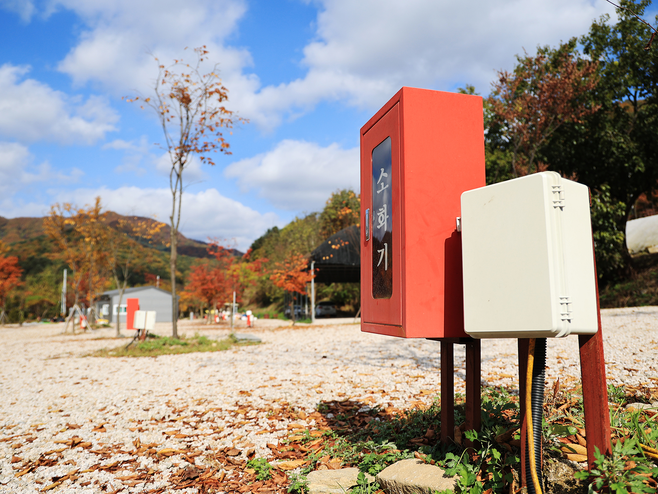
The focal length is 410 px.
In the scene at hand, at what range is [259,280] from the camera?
1381 inches

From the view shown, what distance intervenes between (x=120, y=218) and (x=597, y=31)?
21585 millimetres

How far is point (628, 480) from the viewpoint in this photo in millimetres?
1620

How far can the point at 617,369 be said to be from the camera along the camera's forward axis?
4.80 meters

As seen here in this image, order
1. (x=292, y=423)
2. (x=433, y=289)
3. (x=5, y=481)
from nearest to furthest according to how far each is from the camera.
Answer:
(x=433, y=289)
(x=5, y=481)
(x=292, y=423)

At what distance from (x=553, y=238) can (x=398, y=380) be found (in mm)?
4060

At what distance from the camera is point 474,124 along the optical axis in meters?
2.53

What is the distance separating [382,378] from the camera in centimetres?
568

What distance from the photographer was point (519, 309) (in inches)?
73.8

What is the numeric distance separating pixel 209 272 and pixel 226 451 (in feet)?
68.1

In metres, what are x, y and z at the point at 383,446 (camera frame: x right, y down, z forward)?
(0.38, 1.42, 2.93)

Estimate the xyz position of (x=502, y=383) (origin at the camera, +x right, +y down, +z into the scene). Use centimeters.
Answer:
(198, 155, 473)

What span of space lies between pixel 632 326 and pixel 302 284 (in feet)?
43.3

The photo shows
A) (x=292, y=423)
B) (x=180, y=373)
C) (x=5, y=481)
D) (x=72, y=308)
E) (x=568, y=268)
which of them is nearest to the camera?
(x=568, y=268)

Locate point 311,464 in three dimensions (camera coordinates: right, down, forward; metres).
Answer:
(-0.13, 1.64, 3.09)

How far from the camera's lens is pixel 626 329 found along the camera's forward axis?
7888 mm

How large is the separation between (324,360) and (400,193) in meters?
5.77

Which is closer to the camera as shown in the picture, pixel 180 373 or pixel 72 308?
pixel 180 373

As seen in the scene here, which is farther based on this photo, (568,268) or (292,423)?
(292,423)

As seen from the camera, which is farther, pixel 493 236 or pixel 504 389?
pixel 504 389

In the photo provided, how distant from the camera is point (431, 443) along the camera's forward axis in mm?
2830

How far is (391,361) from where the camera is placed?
694 cm

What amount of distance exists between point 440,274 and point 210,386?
186 inches
